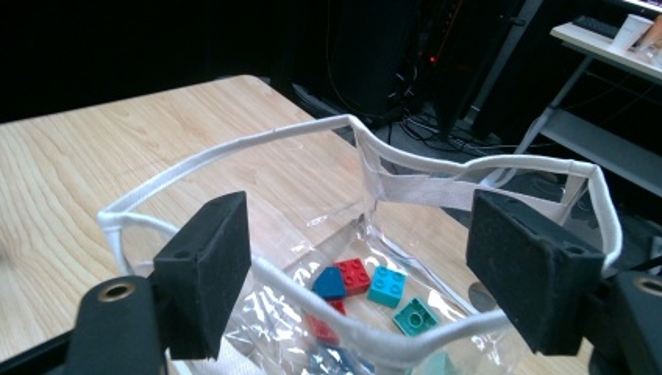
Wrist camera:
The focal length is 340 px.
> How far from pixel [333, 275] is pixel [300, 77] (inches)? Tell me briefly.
The vector from pixel [300, 77] to pixel [333, 275] has a length of 62.2 inches.
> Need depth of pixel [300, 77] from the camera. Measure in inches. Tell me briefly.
Along the camera's viewing axis, pixel [300, 77] is 69.2 inches out.
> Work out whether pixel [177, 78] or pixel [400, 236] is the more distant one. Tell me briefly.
Of the pair pixel [177, 78] and pixel [400, 236], the one farther out is pixel [177, 78].
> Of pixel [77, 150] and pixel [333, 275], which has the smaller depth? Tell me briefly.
From the camera's viewpoint, the closer of pixel [77, 150] and pixel [333, 275] is pixel [333, 275].
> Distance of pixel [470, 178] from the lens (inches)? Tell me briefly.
The camera sees pixel [470, 178] at a depth of 9.7 inches.
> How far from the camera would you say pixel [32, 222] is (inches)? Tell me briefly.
Measured from the camera, pixel [32, 222] is 13.1 inches away.
